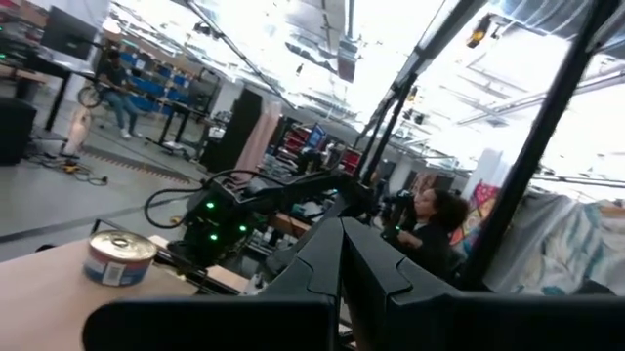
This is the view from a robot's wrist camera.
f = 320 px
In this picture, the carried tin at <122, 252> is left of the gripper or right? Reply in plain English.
Horizontally, the carried tin at <122, 252> is offset from the gripper to the left.

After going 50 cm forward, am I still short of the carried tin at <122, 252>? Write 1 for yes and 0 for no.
0

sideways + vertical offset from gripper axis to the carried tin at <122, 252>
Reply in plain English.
Aligning the claw with the carried tin at <122, 252> in the end effector's frame takes 27.6 cm left and 18.9 cm down.

